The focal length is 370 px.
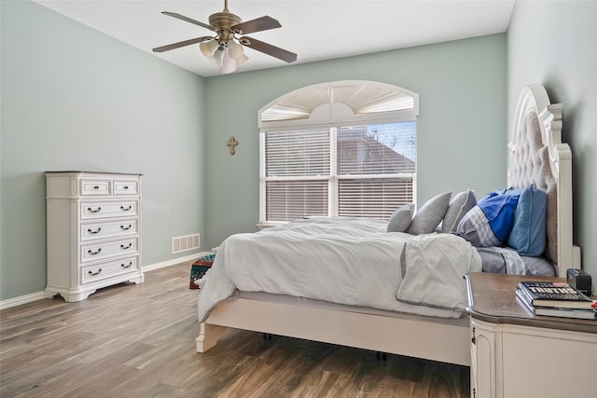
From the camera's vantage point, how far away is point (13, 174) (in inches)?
133

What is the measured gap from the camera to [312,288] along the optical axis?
2158 millimetres

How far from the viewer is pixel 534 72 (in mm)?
2707

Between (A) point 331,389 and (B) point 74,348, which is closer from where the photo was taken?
(A) point 331,389

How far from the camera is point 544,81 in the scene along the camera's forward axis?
94.3 inches

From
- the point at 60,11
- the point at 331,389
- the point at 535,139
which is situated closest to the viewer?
the point at 331,389

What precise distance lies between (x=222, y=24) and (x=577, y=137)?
94.0 inches

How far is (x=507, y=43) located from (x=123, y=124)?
456cm

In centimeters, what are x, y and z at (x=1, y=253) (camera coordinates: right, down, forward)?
(-266, 49, 329)

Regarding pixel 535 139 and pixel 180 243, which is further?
pixel 180 243

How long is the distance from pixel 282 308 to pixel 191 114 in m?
4.16

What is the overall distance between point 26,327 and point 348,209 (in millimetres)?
3647

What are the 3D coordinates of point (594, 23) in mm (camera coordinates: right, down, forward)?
(1185, -702, 1469)

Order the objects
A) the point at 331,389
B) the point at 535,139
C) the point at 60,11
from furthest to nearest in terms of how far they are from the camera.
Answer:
the point at 60,11 → the point at 535,139 → the point at 331,389

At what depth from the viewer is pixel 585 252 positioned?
166 cm

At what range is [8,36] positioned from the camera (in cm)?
332

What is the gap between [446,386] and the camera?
1.96 metres

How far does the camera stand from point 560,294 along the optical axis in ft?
3.67

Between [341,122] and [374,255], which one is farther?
[341,122]

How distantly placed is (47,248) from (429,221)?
142 inches

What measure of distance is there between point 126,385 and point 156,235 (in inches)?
125

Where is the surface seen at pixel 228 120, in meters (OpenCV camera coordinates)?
(-1.10, -1.22, 5.71)

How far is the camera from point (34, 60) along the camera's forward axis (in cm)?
352
